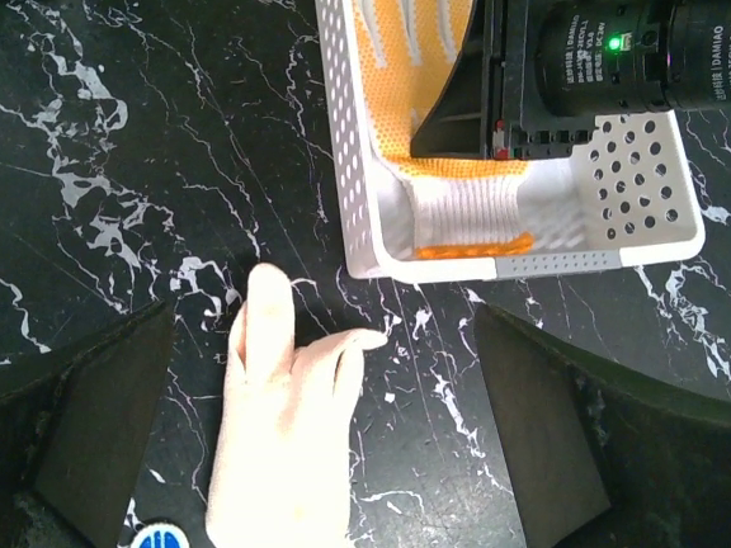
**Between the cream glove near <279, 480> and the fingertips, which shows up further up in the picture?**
The fingertips.

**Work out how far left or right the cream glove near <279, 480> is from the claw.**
Left 2.4cm.

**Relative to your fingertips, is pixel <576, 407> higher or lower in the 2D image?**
Lower.

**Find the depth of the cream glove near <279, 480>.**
26.5cm.

